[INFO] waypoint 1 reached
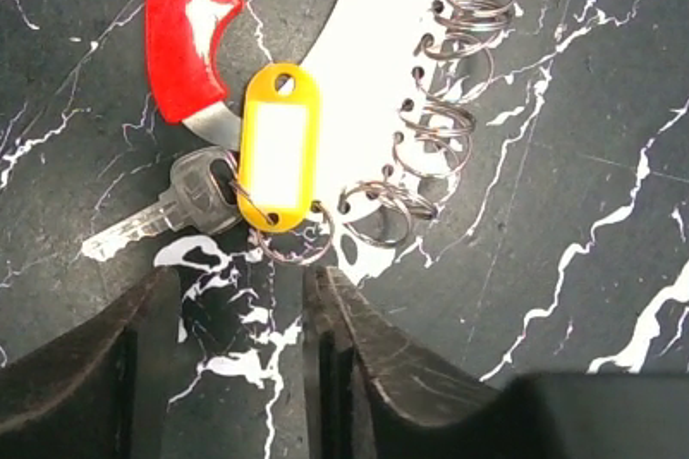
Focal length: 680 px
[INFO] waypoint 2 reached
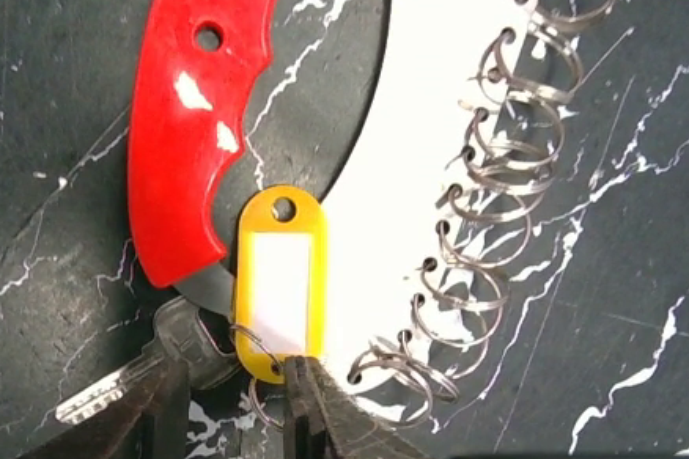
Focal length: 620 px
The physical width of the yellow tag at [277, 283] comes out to 2 cm.
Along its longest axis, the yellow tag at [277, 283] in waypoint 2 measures 5 cm.
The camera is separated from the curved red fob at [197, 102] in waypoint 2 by 14 cm.
